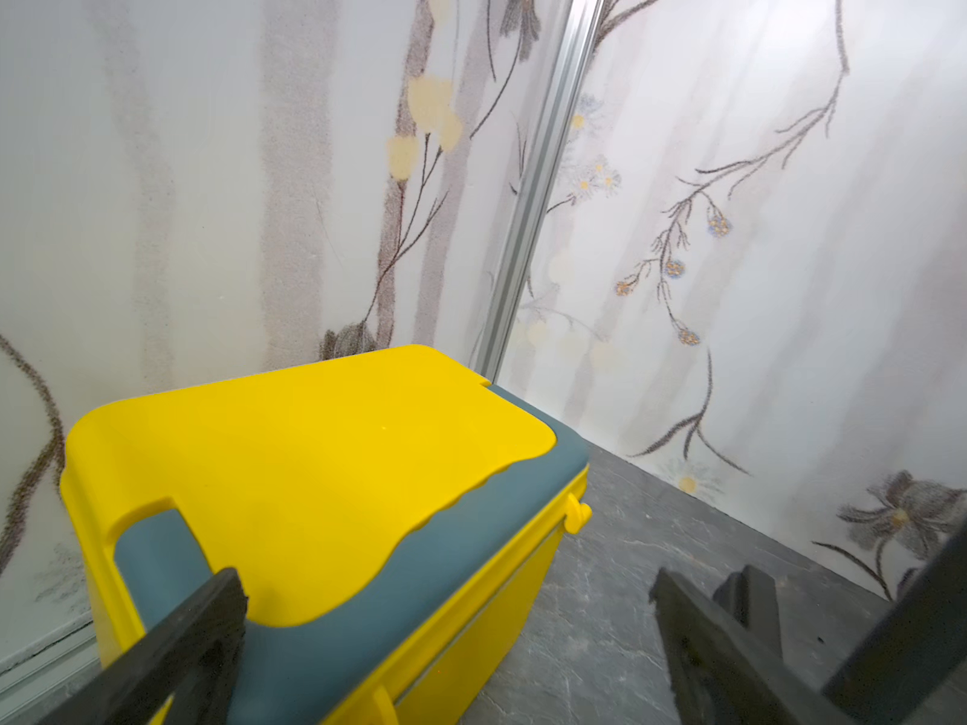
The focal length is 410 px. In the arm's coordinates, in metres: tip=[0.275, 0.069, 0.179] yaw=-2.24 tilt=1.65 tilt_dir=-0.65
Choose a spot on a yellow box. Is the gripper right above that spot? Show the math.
Yellow box: pixel (381, 489)
Going straight down, the gripper lands at: (427, 656)
Offset right in the image ~ -0.021 m
Offset up in the image ~ 0.055 m
Image right, in the arm's axes = (cos(yaw), sin(yaw)) = (cos(-2.24), sin(-2.24)) = (-0.620, -0.784)
Image up, in the arm's axes = (-sin(yaw), cos(yaw)) = (0.784, -0.620)
Move = offset right * image right + offset up * image up = -0.021 * (-0.620, -0.784) + 0.055 * (0.784, -0.620) = (0.056, -0.018) m
New position = tip + move = (0.275, 0.069) + (0.056, -0.018) = (0.331, 0.051) m
Length of the move = sqrt(0.056**2 + (-0.018)**2) = 0.059 m
Lined up (within 0.02 m)? 0.059 >= 0.02, so no
